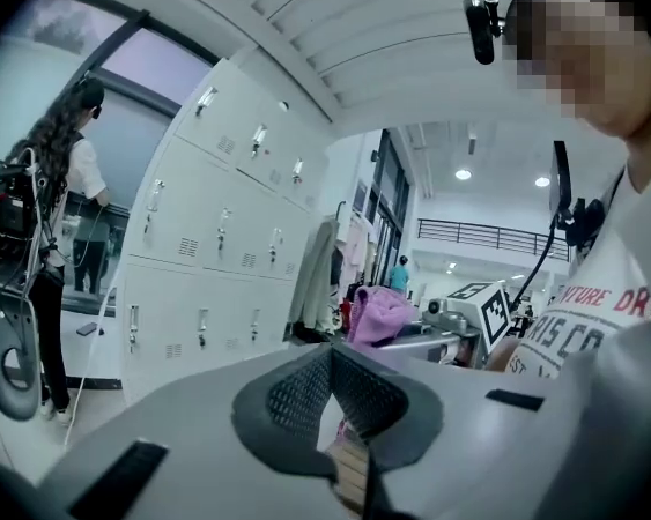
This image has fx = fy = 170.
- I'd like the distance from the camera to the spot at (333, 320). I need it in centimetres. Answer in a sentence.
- The z-distance from the camera to the spot at (333, 320) is 177.7 cm.
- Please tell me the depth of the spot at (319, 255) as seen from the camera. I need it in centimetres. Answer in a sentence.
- The spot at (319, 255) has a depth from the camera of 163.1 cm.
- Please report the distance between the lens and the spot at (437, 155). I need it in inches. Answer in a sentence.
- The camera is separated from the spot at (437, 155) by 166.0 in.
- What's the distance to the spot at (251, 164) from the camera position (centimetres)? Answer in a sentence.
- Relative to the camera, the spot at (251, 164) sits at a depth of 73.3 cm.
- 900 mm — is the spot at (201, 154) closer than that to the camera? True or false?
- True.
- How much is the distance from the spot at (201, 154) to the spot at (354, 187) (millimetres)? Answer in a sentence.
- As the crow flies, the spot at (201, 154) to the spot at (354, 187) is 2069 mm.
